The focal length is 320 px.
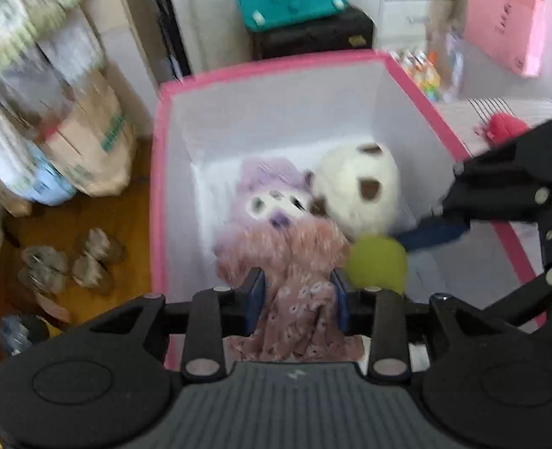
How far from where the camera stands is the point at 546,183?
108 millimetres

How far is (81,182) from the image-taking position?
922 mm

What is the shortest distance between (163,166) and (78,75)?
98.2 cm

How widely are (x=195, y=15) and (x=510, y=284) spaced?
40.19 inches

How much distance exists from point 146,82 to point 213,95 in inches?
40.30

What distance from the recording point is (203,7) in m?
0.794

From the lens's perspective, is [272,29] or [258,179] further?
[272,29]

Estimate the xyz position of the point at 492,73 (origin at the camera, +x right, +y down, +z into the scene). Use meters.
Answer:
(0.777, -0.531, 0.858)

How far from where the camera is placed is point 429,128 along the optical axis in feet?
0.718

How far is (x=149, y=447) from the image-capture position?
3.8cm

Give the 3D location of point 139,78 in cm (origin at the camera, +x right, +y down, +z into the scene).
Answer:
(-53.3, -54.4, 105.2)

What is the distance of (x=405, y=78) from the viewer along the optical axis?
0.775 feet

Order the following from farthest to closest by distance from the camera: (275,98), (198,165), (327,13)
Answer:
(327,13) → (198,165) → (275,98)

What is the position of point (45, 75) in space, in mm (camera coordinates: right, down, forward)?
(-891, -537, 882)

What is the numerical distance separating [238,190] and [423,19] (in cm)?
119.7

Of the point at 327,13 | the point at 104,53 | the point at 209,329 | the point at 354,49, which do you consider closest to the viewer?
the point at 209,329

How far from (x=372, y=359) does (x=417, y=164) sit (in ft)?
0.745

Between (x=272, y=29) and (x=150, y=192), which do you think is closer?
(x=272, y=29)

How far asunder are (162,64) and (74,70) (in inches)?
15.38

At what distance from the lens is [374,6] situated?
35.48 inches

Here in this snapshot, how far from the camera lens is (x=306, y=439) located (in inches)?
1.67

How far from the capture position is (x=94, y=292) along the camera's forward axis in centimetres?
99.9

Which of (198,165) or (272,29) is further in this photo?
(272,29)
